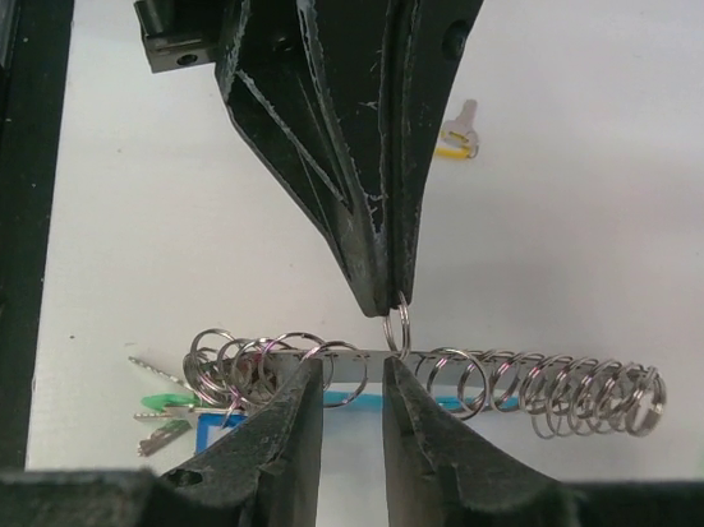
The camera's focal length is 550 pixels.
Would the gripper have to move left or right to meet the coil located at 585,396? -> Right.
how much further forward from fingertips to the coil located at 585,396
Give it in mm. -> 10mm.
